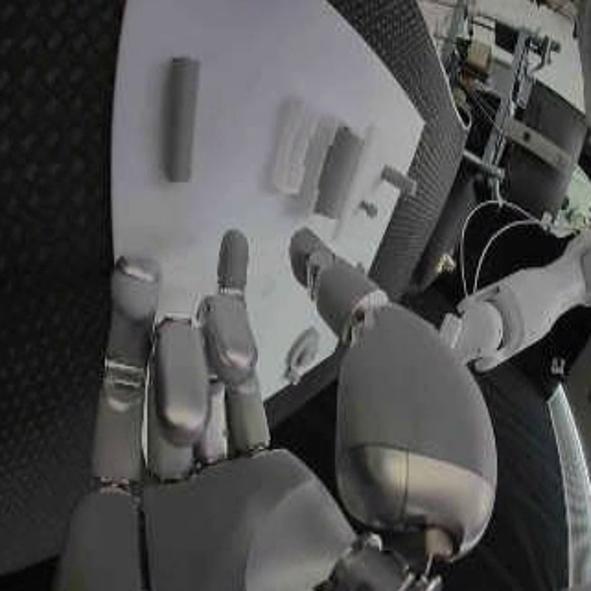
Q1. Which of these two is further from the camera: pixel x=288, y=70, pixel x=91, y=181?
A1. pixel x=288, y=70

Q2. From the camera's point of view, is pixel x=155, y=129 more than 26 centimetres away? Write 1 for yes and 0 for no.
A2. 0

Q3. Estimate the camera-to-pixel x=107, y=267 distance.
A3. roughly 12.1 centimetres

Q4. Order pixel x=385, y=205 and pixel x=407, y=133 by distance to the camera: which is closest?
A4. pixel x=407, y=133

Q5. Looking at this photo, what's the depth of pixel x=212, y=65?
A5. roughly 10.8 centimetres

